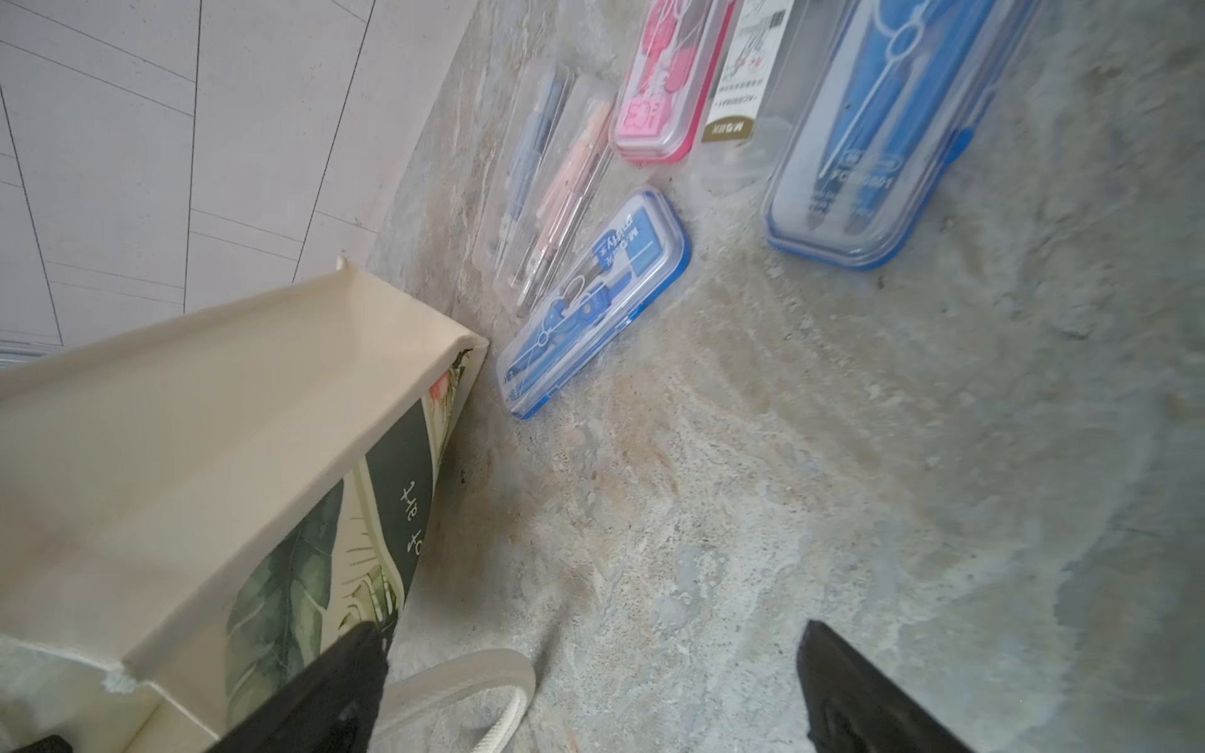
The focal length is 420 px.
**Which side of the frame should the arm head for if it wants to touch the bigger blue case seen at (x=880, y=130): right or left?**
right

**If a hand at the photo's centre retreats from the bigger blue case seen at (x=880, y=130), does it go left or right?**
left

